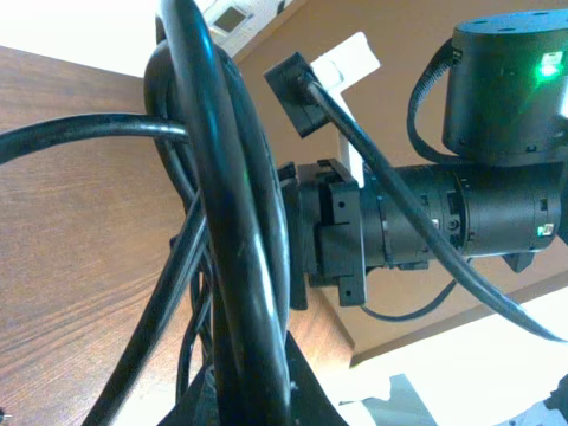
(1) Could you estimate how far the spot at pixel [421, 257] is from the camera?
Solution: The distance from the camera to the spot at pixel [421, 257] is 21.0 centimeters.
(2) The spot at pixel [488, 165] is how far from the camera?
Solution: From where the picture was taken, the spot at pixel [488, 165] is about 20.2 centimeters away.
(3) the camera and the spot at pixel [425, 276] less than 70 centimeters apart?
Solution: No.
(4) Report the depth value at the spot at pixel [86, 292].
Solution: From the viewpoint of this photo, the spot at pixel [86, 292] is 43.7 centimeters away.
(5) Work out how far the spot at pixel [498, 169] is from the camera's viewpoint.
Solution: Looking through the camera, the spot at pixel [498, 169] is about 20.3 centimeters away.
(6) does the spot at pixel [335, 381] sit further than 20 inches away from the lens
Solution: Yes.
